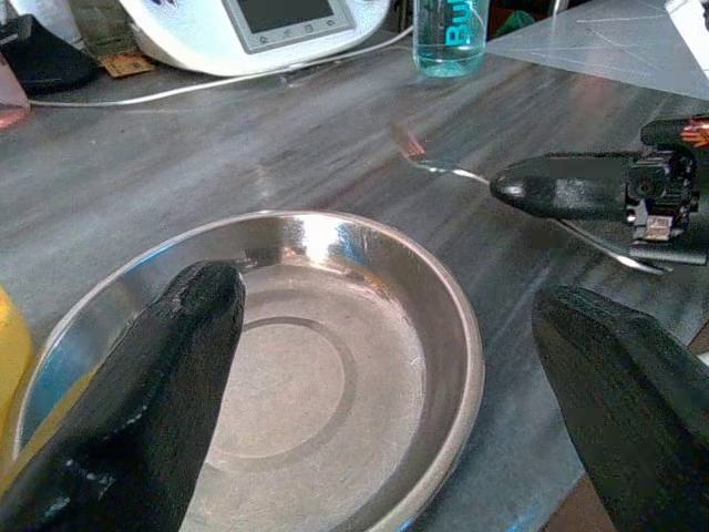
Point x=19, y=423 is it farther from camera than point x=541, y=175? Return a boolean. False
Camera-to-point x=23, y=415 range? 5.8 in
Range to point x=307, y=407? 6.9 in
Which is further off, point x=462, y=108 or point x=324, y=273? Point x=462, y=108
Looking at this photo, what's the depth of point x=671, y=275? 8.5 in
